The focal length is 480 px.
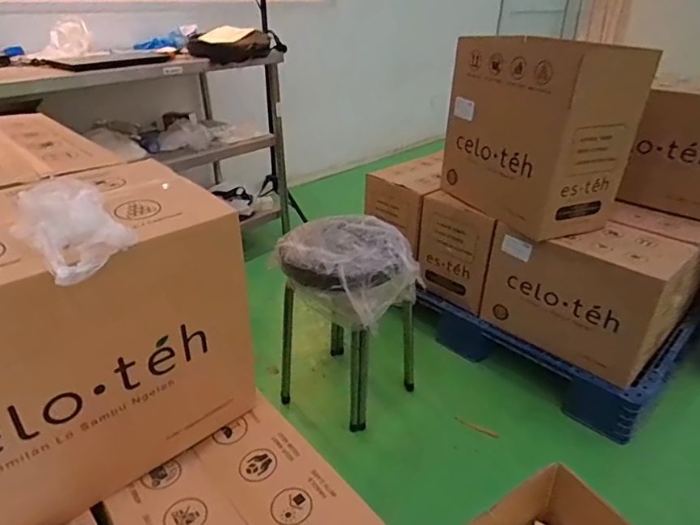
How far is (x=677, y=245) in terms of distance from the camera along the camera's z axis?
137.6 cm

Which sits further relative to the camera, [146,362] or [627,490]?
[627,490]

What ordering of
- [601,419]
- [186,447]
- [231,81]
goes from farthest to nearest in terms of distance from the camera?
[231,81] → [601,419] → [186,447]

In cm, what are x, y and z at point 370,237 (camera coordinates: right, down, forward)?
(5.2, -6.6, 125.0)

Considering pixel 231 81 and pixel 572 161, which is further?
pixel 231 81

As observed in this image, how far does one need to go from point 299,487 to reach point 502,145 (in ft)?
3.452

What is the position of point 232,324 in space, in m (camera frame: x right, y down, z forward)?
(-0.161, 0.085, 0.654)

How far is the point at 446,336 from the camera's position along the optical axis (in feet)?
5.540

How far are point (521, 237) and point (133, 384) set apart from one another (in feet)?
3.717

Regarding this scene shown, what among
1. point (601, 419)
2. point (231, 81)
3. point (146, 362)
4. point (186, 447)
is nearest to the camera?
point (146, 362)

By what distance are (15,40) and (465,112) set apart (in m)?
1.639

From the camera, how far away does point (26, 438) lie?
511 mm

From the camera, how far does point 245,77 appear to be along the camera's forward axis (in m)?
2.130

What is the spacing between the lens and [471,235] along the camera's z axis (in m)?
1.499

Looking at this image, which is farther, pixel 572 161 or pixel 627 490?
pixel 627 490

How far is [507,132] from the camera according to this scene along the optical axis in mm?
1304

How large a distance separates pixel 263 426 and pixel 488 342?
1.004m

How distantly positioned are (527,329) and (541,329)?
0.042 meters

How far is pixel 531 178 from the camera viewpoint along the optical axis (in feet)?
4.241

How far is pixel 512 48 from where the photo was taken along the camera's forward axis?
123.7 cm

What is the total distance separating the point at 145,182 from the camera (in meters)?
0.652

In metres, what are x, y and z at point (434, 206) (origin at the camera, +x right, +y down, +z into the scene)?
(0.273, -0.181, 1.556)

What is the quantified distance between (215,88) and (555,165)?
161.2 centimetres
